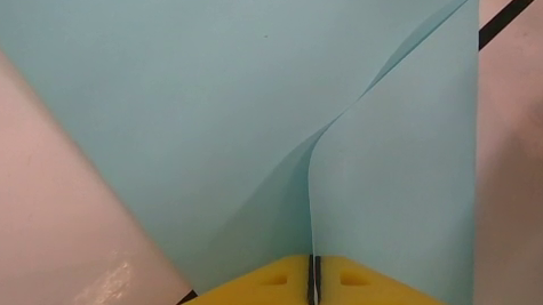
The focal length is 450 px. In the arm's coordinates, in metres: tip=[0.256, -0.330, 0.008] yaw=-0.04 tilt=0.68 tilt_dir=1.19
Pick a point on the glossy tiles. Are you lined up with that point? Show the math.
Glossy tiles: at (104, 283)
Spot straight below the gripper: (312, 278)
Gap right in the image ≈ -0.041 m
Gap up in the image ≈ 0.000 m
Image right, in the arm's axes = (cos(yaw), sin(yaw)) = (cos(-0.04), sin(-0.04)) = (0.999, -0.040)
Image up, in the arm's axes = (-sin(yaw), cos(yaw)) = (0.040, 0.999)
Move = gap right · image right + gap up · image up = -0.041 · (0.999, -0.040) + 0.000 · (0.040, 0.999) = (-0.041, 0.002) m
New position = tip + move = (0.256, -0.330) + (-0.041, 0.002) = (0.215, -0.328) m
Length of the move = √((-0.041)² + 0.002²) = 0.041 m
Lined up (within 0.02 m)? 0.041 ≥ 0.02, so no
